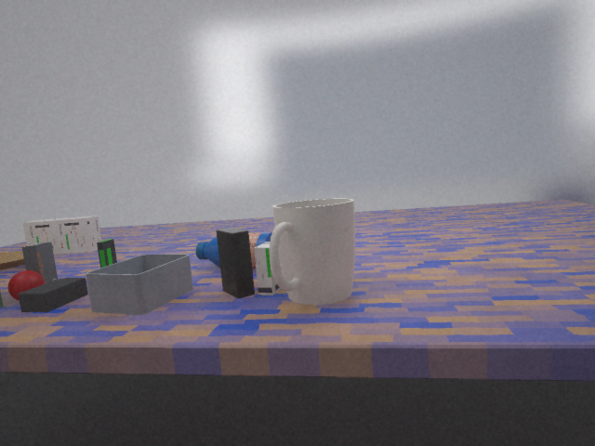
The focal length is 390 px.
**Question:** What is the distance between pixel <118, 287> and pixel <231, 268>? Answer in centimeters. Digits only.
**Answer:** 13.2

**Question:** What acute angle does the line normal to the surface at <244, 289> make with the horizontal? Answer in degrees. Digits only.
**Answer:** 0

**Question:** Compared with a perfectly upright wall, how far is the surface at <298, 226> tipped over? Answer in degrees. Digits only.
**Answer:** 1

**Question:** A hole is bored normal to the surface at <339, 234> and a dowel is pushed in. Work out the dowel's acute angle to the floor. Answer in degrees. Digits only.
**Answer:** 2

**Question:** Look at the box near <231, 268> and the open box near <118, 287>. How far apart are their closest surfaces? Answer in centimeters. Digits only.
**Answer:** 5.0

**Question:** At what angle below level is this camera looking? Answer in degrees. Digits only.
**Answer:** 8

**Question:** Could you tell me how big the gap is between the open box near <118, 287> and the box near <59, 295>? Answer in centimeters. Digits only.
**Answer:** 5.9

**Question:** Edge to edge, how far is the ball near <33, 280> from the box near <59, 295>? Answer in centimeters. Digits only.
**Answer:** 1.5

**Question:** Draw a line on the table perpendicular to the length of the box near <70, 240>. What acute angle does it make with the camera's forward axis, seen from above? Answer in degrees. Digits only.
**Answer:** 5

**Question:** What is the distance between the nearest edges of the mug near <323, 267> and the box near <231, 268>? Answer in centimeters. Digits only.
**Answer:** 3.6

